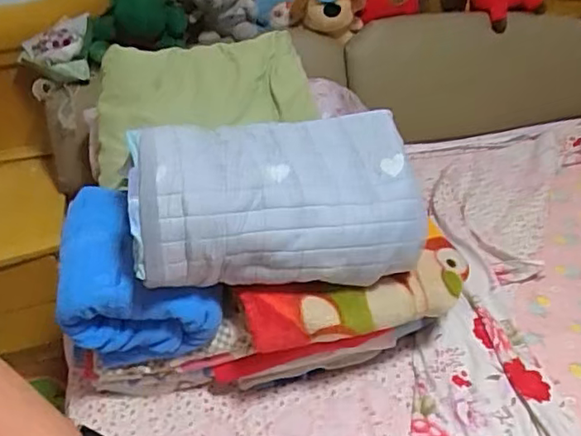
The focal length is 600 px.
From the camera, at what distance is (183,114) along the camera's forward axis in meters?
1.191

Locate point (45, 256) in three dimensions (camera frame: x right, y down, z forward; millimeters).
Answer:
(-590, 91, 1428)

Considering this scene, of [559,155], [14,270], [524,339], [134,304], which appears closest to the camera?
[134,304]

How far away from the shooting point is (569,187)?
1.527 metres

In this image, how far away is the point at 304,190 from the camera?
0.889 metres

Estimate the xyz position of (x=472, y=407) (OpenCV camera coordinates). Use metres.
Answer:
(0.310, 0.322, 1.038)

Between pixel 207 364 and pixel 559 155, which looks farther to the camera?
pixel 559 155

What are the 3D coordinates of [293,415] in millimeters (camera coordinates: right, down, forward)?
(4, 341, 1044)

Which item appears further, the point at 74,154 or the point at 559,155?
the point at 559,155

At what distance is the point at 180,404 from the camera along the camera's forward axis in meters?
1.063

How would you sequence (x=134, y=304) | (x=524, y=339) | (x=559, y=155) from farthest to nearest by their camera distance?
(x=559, y=155)
(x=524, y=339)
(x=134, y=304)

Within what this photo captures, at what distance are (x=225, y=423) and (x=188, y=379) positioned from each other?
0.328 feet

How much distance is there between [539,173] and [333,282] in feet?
2.844

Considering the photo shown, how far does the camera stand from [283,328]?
35.83 inches

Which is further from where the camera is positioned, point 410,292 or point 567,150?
point 567,150

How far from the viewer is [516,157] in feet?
5.239

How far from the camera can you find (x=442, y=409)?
40.90 inches

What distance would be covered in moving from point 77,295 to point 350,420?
0.504 metres

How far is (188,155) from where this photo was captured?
0.854 metres

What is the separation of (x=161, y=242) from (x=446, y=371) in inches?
23.10

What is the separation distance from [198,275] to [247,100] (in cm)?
43.1

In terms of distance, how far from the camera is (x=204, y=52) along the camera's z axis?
1.190m

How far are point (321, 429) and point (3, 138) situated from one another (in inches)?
41.93
